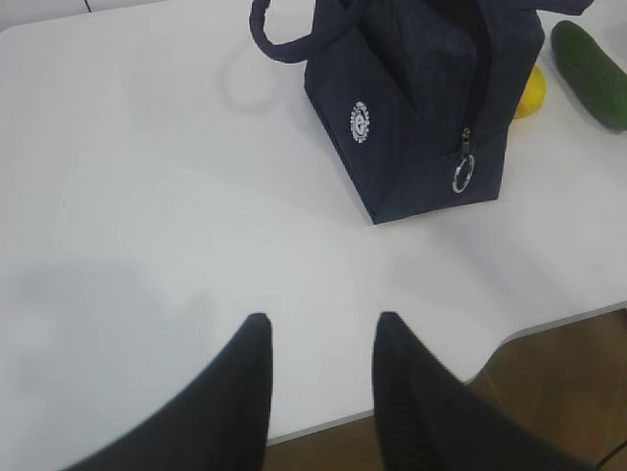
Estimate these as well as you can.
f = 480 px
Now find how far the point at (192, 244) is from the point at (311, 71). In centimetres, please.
22.0 centimeters

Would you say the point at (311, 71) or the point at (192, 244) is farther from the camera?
the point at (311, 71)

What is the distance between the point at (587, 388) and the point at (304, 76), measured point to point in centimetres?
94.8 centimeters

